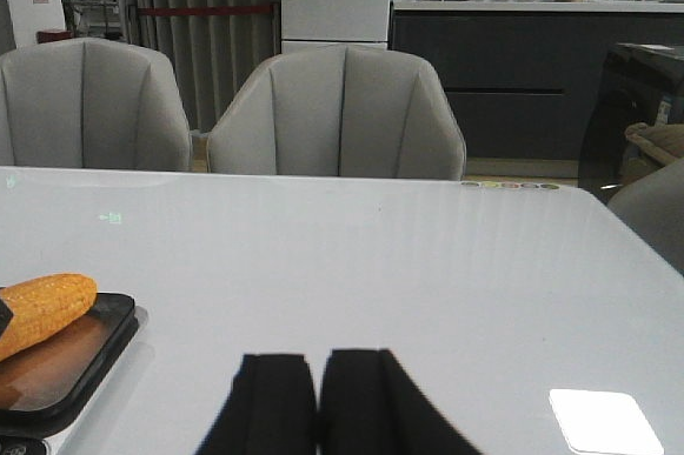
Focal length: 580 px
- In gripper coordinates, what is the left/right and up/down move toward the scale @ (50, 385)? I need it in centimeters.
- left 16.2 centimeters; down 14.2 centimeters
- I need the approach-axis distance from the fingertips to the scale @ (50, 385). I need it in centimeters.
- 20.7 centimeters
